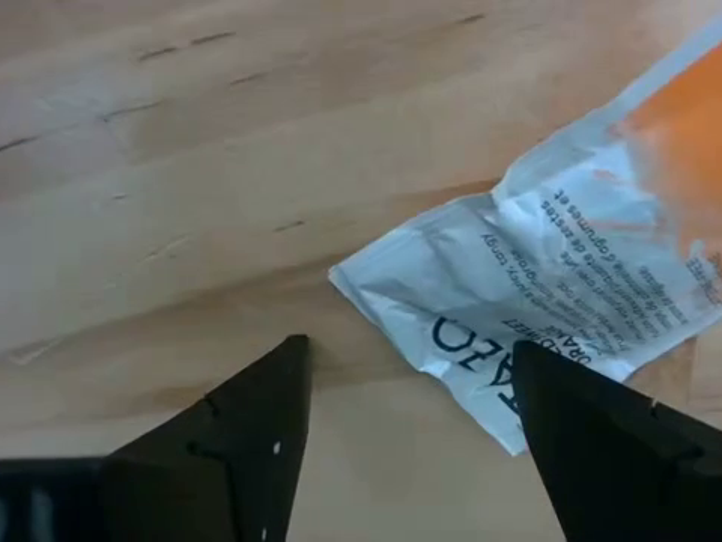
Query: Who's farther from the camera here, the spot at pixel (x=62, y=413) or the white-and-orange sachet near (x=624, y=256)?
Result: The spot at pixel (x=62, y=413).
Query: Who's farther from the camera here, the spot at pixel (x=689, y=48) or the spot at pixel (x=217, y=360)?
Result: The spot at pixel (x=217, y=360).
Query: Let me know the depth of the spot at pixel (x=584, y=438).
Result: Around 76 mm.
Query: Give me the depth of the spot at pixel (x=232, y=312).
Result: Around 96 mm.
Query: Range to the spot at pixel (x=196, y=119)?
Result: Around 79 mm.
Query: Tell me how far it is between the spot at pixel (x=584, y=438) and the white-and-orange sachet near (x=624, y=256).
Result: Around 31 mm.
